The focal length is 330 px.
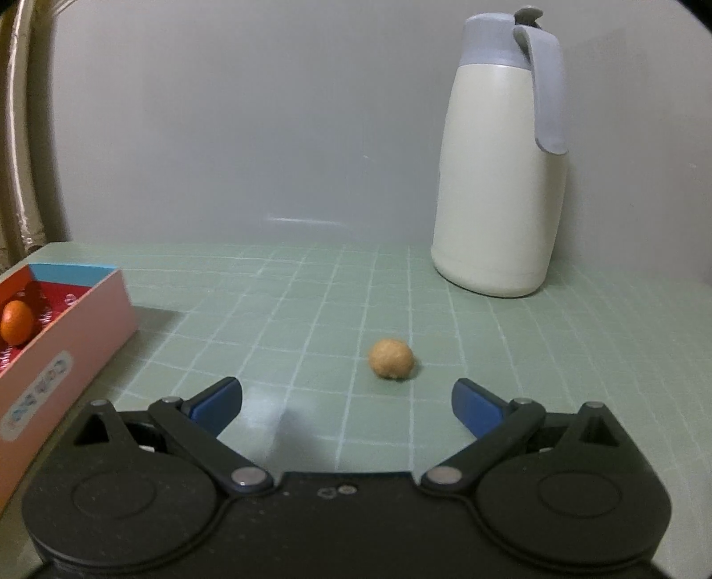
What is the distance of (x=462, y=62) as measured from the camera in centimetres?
23.6

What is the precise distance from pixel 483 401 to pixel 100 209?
2.213 feet

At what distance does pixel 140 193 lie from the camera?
17.91 inches

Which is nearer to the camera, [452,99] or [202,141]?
[452,99]

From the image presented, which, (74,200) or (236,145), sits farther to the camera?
(74,200)

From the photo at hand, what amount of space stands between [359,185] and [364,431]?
1.037 feet

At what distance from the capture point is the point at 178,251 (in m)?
0.40

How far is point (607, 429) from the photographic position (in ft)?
0.21

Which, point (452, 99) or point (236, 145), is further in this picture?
point (236, 145)

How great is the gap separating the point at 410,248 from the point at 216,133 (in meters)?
0.31

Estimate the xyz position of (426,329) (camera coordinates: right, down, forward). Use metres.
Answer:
(0.063, 0.021, 0.257)

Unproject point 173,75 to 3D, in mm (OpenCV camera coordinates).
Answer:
(-257, -335, 353)

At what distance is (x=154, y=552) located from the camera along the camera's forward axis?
3.2 cm

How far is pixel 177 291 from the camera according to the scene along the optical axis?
30.5 centimetres

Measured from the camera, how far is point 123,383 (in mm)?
192

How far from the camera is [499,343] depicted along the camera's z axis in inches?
9.42

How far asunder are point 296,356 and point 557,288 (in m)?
0.29

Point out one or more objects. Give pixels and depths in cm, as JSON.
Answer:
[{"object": "small tan round fruit", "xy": [391, 359], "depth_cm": 19.7}, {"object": "cream thermos jug", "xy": [498, 178], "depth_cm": 24.4}]
